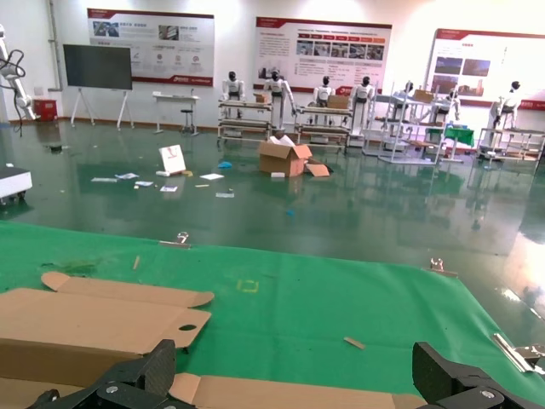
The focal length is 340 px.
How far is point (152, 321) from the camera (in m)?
0.487
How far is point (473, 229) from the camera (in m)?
3.112
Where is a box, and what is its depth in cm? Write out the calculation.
Position in the image: (277, 158)
Opposite edges: (260, 157), (304, 161)
Apparent size = √((304 - 260)² + (161 - 157)²) = 44 px
Actual size ≈ 58.5 cm
Distance from the camera = focal length × actual size / apparent size = 340 × 58.5 / 44 = 452.0 cm
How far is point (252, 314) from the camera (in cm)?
55.0
